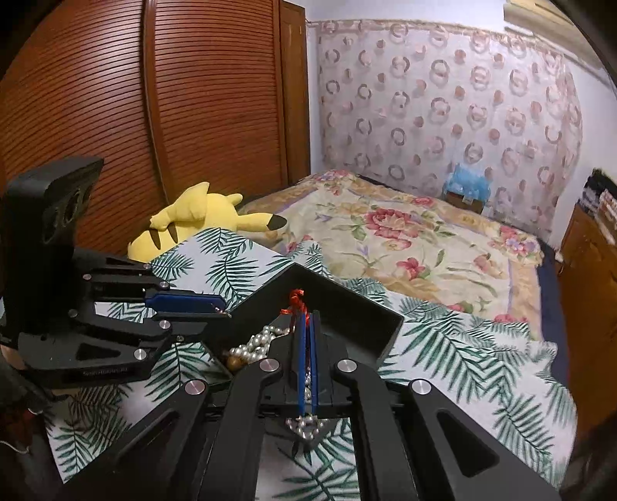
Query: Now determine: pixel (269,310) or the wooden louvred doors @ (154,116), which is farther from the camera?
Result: The wooden louvred doors @ (154,116).
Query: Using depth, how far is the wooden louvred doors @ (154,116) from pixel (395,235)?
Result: Approx. 1.07 m.
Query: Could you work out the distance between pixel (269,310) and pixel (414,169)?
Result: Approx. 1.91 m.
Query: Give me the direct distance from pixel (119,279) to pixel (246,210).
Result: Approx. 0.86 m.
